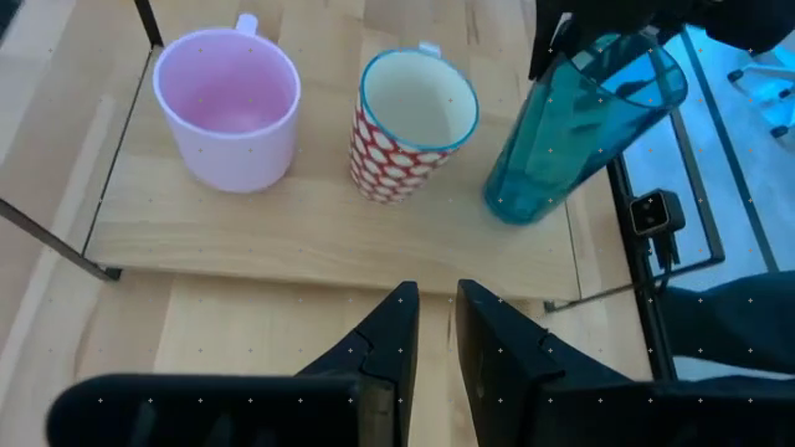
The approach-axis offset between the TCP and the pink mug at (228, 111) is nine inches.
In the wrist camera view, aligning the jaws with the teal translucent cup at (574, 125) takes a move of four inches right and one inch up.
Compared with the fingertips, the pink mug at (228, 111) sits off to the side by six inches left.
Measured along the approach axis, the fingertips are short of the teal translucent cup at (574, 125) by seven inches.
